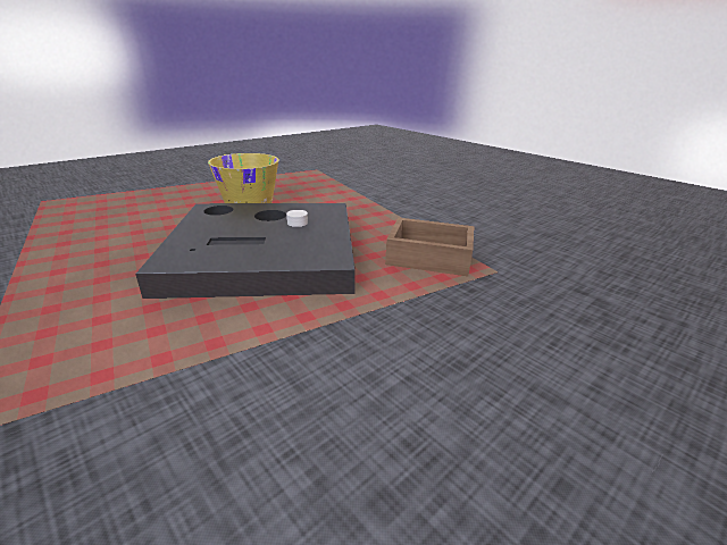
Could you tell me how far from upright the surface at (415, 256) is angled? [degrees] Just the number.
0
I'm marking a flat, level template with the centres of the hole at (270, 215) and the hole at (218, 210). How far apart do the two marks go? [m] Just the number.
0.066
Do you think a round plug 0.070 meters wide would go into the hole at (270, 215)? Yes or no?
no
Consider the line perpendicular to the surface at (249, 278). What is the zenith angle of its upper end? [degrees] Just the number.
90
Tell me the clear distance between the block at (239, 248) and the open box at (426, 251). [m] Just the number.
0.036
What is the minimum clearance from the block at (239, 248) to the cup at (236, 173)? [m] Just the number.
0.017
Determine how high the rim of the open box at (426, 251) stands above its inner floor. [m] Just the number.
0.023
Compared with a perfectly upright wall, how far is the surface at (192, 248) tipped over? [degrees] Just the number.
90
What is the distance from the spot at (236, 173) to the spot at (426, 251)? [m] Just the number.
0.259
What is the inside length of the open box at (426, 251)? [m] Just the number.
0.073
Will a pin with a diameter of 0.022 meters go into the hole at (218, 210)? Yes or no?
yes
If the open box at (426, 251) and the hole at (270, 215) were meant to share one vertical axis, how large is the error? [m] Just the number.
0.189
